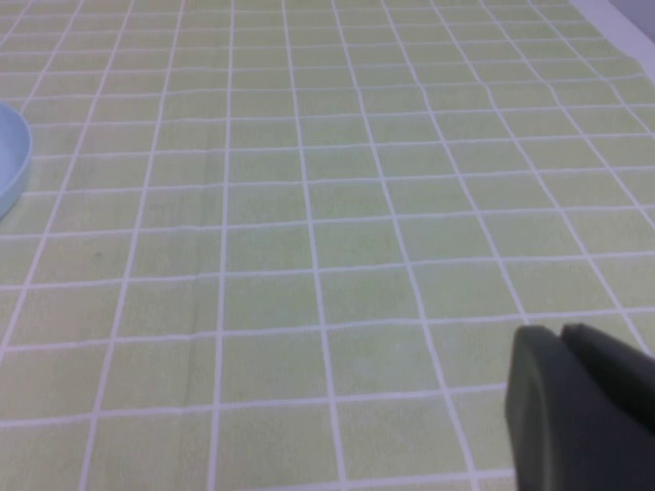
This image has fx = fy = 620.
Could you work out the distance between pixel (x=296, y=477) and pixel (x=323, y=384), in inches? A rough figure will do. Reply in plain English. Between pixel (x=296, y=477) and pixel (x=323, y=384), the distance is 2 in.
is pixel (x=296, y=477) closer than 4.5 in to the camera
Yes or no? no
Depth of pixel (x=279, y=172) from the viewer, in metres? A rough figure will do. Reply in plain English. The z-distance from the camera to pixel (x=279, y=172) is 0.41 m.
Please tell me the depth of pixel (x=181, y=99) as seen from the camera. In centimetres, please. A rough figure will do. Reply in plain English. From where the picture was taken, pixel (x=181, y=99) is about 49 cm away.
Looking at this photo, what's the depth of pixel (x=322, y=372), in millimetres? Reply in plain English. The distance between the lens and pixel (x=322, y=372) is 286 mm.
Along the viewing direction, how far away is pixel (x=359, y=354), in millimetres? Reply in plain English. Relative to the camera, pixel (x=359, y=354) sits at a depth of 294 mm.
